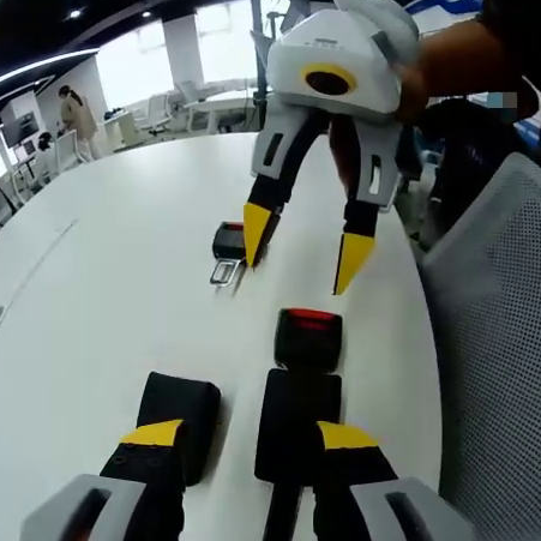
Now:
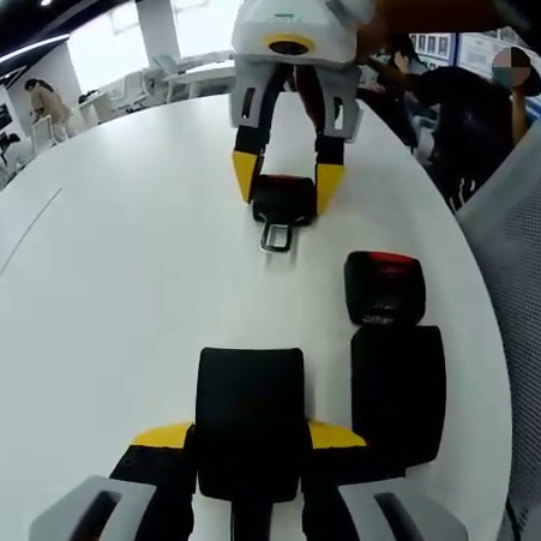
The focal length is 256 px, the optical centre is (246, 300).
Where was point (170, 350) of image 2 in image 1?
[135, 373]
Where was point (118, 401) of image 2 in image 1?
[95, 404]
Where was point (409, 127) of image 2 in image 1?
[417, 162]
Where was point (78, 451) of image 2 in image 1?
[63, 436]
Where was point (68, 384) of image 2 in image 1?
[63, 388]
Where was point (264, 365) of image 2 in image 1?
[181, 391]
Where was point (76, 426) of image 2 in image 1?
[64, 418]
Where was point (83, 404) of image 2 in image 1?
[72, 403]
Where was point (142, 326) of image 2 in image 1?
[119, 353]
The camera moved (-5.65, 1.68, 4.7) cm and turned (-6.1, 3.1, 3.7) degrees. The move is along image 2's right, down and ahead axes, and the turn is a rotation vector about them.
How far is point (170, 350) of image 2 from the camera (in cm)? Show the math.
Same point in image 1: (135, 373)
Lens distortion: too large to triangulate
Depth by eye ≈ 15.6 cm
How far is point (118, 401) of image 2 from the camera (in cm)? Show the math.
Same point in image 1: (95, 404)
Lens distortion: too large to triangulate
Depth by eye ≈ 14.0 cm
